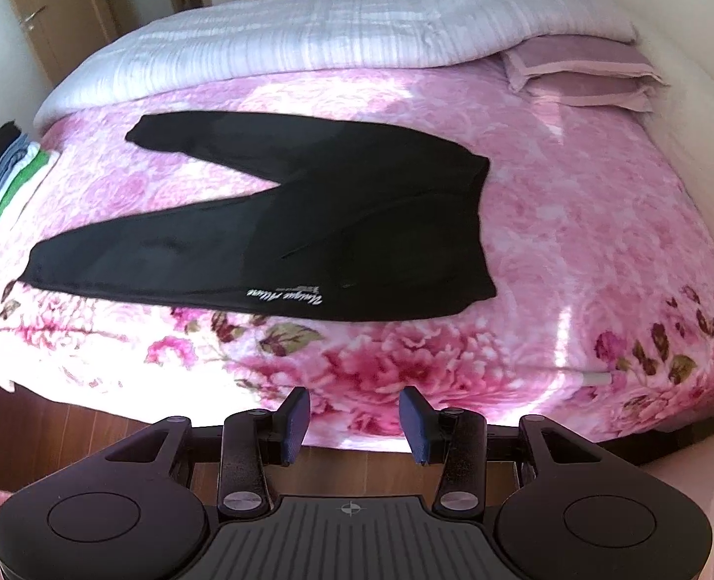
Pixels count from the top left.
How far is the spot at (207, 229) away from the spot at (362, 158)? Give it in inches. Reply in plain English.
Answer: Straight-line distance, the spot at (207, 229) to the spot at (362, 158): 12.1 in.
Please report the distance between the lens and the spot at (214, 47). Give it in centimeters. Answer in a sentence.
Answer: Relative to the camera, the spot at (214, 47) sits at a depth of 83.6 cm.
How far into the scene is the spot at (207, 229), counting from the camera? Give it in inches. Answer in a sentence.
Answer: Measured from the camera, the spot at (207, 229) is 22.7 in away.
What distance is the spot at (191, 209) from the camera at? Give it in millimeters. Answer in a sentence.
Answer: The camera is separated from the spot at (191, 209) by 609 mm.
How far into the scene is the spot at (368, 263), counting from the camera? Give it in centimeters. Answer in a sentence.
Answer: The spot at (368, 263) appears at a camera distance of 52.0 cm.
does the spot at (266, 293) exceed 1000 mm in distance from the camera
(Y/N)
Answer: N
